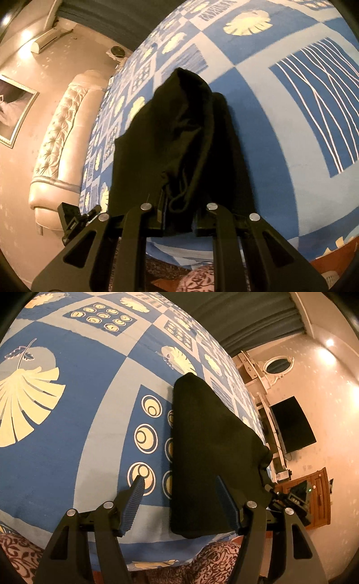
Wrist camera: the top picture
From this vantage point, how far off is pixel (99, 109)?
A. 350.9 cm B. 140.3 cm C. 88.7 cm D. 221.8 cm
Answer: B. 140.3 cm
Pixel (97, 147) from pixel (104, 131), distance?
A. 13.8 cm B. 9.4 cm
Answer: A. 13.8 cm
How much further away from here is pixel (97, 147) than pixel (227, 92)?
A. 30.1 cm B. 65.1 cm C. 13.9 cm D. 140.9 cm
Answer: B. 65.1 cm
